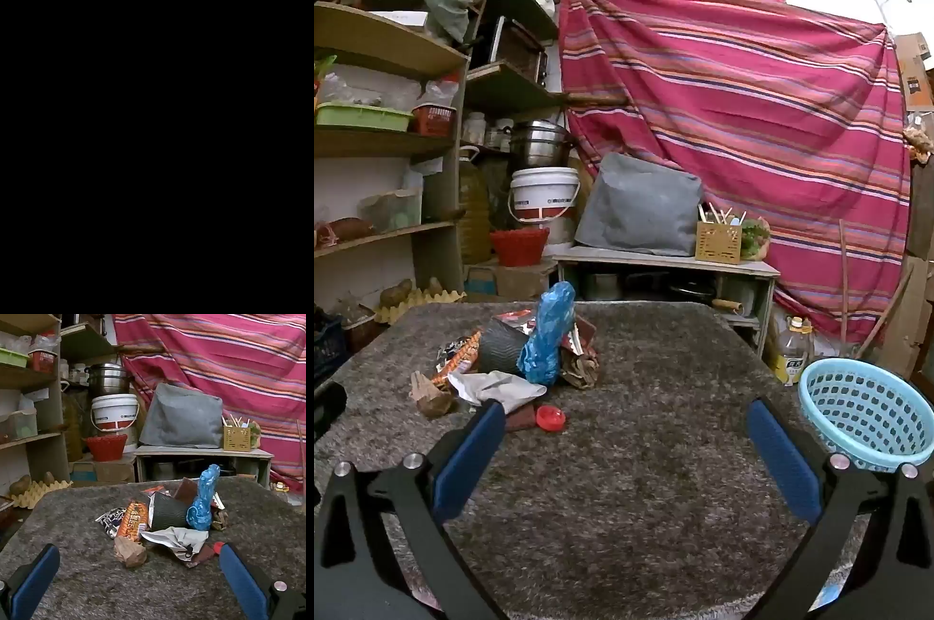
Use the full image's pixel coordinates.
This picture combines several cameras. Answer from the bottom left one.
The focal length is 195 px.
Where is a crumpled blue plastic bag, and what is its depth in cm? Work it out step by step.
Pixel: (200, 504)
Opposite edges: (197, 530), (207, 468)
Span in the image = √((207 − 197)² + (530 − 468)²) = 63 px
Real span ≈ 11.2 cm
Depth = focal length × real span ÷ span in the image = 195 × 11.2 ÷ 63 = 34.7 cm
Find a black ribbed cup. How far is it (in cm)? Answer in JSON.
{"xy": [166, 513], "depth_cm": 35.6}
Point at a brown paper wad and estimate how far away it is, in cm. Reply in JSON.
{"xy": [129, 551], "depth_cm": 27.8}
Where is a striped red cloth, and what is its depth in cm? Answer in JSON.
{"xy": [232, 354], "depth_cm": 98.5}
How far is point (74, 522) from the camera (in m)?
0.438
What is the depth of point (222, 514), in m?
0.359
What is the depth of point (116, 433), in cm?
112.1
